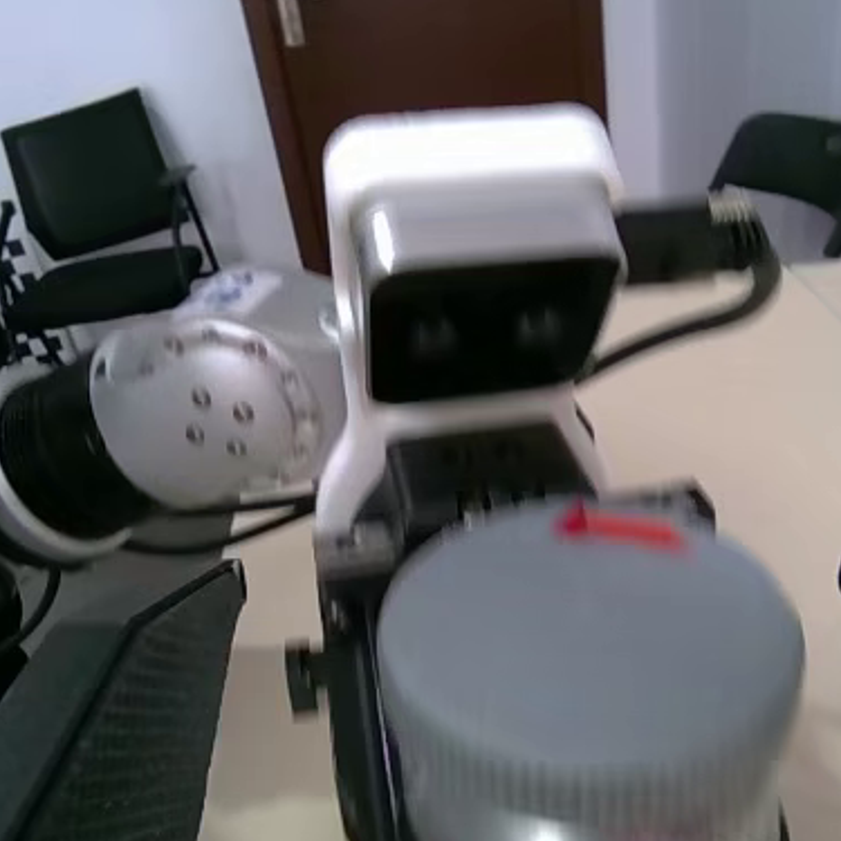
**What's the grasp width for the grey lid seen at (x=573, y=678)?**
4.5 cm

